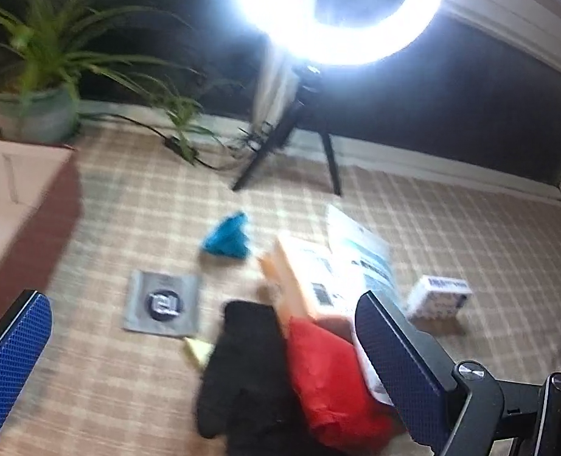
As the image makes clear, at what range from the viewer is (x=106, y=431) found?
258 millimetres

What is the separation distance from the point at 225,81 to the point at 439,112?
17.15 inches

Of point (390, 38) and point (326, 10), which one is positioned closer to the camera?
point (390, 38)

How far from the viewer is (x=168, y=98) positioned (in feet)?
1.725

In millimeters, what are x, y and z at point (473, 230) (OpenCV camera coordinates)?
(359, 14, 629)

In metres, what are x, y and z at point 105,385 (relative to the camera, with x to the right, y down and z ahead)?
(-0.148, 0.146, 0.289)

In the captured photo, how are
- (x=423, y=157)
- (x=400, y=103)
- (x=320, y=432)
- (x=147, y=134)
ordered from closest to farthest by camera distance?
1. (x=320, y=432)
2. (x=147, y=134)
3. (x=400, y=103)
4. (x=423, y=157)

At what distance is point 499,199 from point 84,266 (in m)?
0.825

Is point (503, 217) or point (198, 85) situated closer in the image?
point (198, 85)

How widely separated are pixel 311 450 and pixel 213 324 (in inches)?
6.42

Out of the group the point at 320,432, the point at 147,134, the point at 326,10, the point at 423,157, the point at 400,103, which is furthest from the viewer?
the point at 423,157

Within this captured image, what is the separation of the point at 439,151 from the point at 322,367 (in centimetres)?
62.4

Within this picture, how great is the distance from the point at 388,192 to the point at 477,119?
0.986ft

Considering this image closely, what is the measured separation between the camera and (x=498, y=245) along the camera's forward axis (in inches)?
24.18

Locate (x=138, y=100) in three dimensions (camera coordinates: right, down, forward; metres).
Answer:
(-0.253, -0.230, 0.615)

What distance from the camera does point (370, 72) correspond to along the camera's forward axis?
2.077ft

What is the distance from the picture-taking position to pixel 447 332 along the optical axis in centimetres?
43.8

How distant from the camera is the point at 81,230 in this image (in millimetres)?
411

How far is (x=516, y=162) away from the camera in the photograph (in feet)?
2.642

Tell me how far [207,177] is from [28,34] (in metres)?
0.327

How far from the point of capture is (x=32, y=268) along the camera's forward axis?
292 mm

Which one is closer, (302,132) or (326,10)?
(326,10)

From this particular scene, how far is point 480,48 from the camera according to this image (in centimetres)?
60.6
